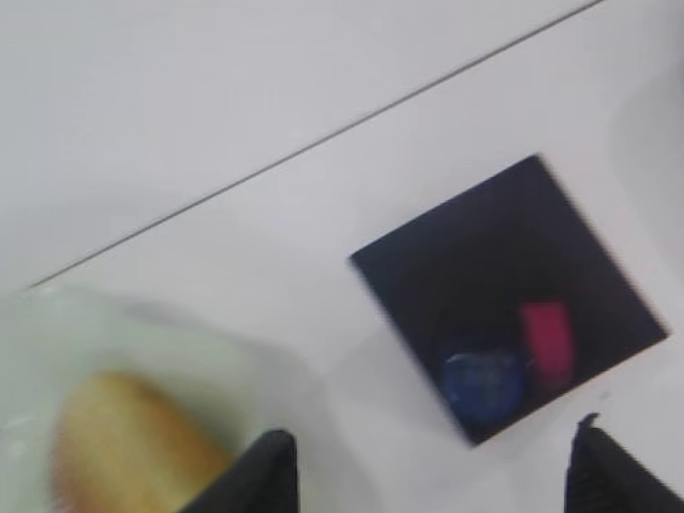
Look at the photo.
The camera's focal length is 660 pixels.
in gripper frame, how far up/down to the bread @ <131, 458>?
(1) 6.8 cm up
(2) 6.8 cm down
(2) 6.8 cm down
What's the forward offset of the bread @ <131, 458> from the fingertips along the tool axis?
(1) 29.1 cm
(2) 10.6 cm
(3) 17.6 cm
(2) 10.6 cm
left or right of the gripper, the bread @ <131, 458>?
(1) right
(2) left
(2) left
